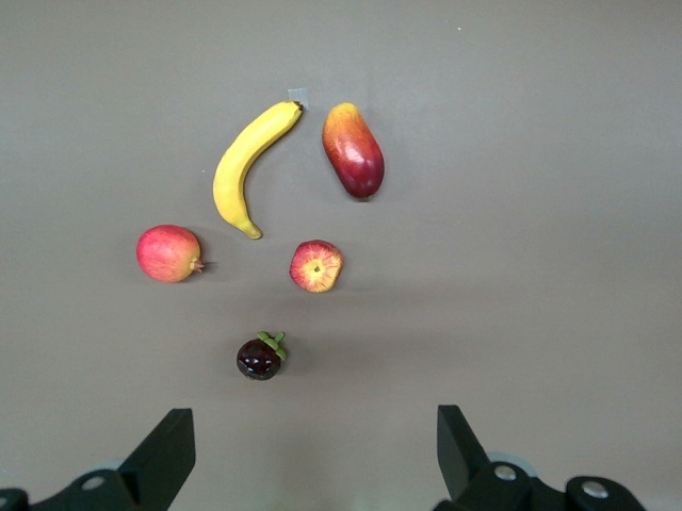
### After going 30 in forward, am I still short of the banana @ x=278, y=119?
No.

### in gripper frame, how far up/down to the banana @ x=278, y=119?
8.2 in up.

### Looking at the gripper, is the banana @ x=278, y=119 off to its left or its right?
left

